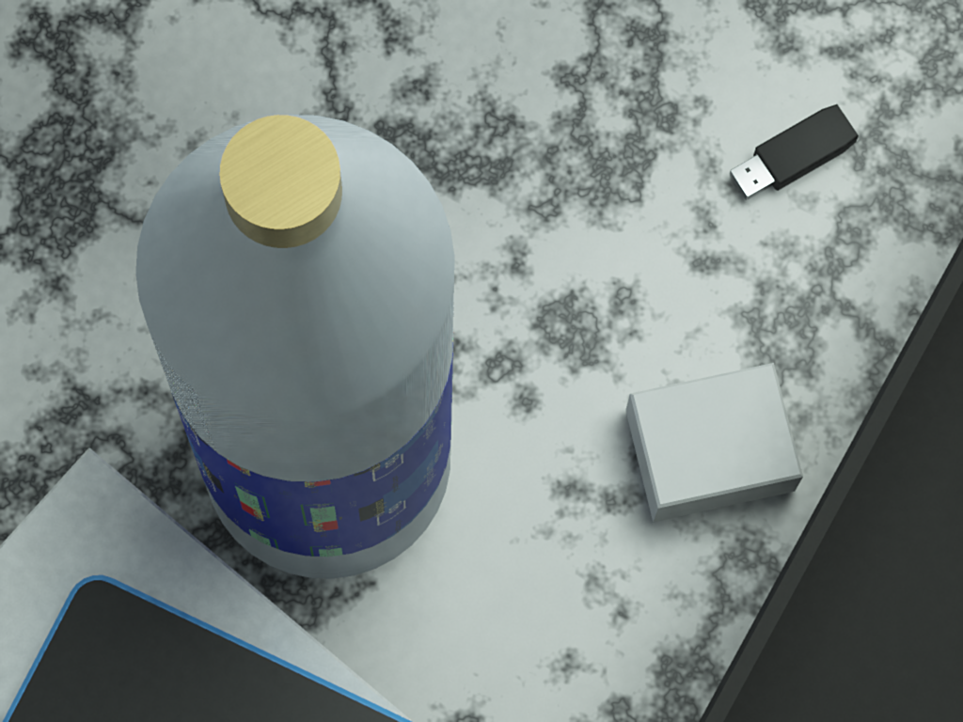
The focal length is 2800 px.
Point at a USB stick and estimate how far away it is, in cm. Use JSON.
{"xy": [796, 151], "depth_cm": 101.9}
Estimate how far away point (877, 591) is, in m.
0.98
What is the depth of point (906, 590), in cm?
98.4
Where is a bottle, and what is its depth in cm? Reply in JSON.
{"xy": [307, 337], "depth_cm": 73.7}
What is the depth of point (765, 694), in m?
0.97
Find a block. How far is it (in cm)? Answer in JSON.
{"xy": [713, 442], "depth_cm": 97.3}
